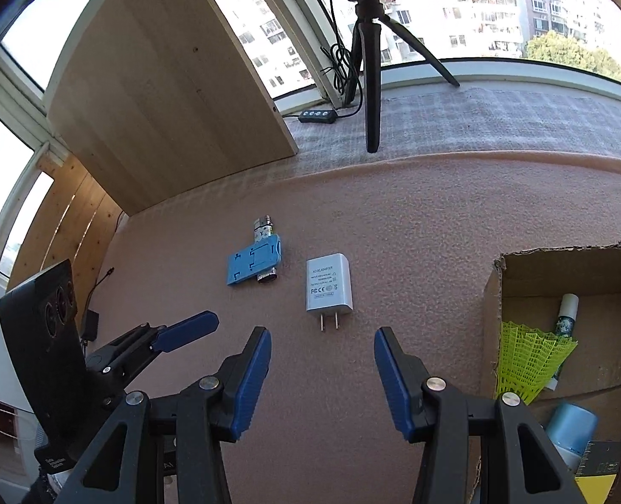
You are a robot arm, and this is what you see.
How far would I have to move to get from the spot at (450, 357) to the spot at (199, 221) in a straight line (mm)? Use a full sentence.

The distance of the spot at (450, 357) from the spot at (199, 221) is about 386 mm.

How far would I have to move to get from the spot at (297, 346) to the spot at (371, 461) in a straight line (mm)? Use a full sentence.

The distance of the spot at (297, 346) from the spot at (371, 461) is about 120 mm.

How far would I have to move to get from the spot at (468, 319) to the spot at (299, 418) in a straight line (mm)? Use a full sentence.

The distance of the spot at (468, 319) from the spot at (299, 418) is about 160 mm.

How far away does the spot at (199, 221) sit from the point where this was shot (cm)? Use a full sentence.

The camera is separated from the spot at (199, 221) by 39.4 cm.

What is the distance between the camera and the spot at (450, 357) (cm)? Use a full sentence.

Along the camera's viewing axis, the spot at (450, 357) is 16.2 cm out.

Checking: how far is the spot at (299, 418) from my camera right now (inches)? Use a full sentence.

The spot at (299, 418) is at a depth of 7.5 in.

